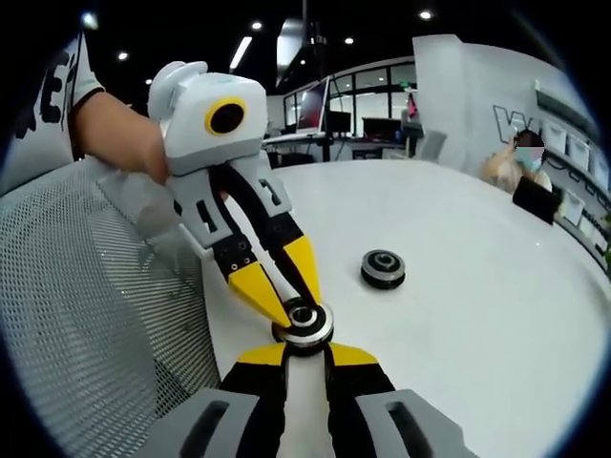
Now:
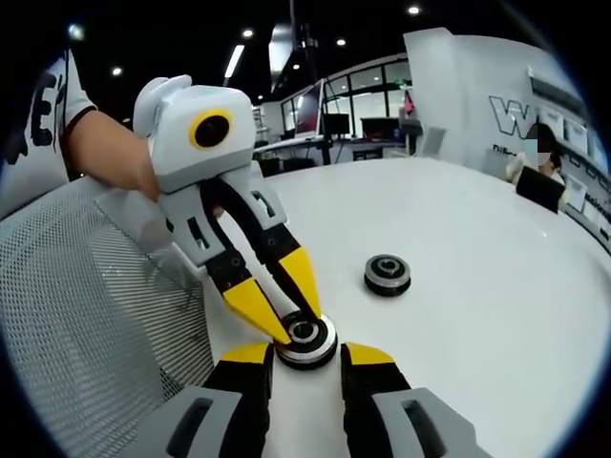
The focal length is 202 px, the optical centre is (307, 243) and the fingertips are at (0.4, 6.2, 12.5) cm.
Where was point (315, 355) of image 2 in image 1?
[312, 340]
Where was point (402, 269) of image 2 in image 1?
[397, 264]
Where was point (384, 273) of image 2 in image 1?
[380, 267]
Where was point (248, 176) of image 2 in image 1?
[256, 165]
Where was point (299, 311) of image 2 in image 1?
[299, 297]
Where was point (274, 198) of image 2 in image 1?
[280, 188]
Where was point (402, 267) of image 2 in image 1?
[397, 262]
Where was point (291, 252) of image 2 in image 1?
[295, 239]
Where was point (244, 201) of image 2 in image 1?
[252, 188]
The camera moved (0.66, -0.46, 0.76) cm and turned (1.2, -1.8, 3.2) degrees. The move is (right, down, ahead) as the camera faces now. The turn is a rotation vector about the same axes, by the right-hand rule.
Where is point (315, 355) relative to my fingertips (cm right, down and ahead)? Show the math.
In image 1: (312, 340)
Lens distortion: too large to triangulate
Estimated depth ≈ 10.9 cm
Right of the camera ≈ 0.5 cm
Down from the camera ≈ 6.8 cm
From the fingertips = (right, down, depth) - fingertips = (0.5, 6.8, 10.9) - (0.4, 6.2, 12.5) = (0.1, 0.6, -1.6) cm
If I closed now, would that point be between the fingertips? yes
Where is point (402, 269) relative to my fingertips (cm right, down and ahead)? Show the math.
In image 1: (397, 264)
Lens distortion: small
With the camera's turn undone = (397, 264) rotated by (-1.2, 1.8, -3.2) degrees = (406, 263)
Disparity in y = 263 - 269 = -6 px, too small to triangulate
Estimated depth ≈ 16.4 cm
Right of the camera ≈ 8.4 cm
Down from the camera ≈ 2.3 cm
From the fingertips = (right, down, depth) - fingertips = (8.4, 2.3, 16.4) - (0.4, 6.2, 12.5) = (8.0, -3.9, 3.9) cm
If I closed now, would that point be between the fingertips? no
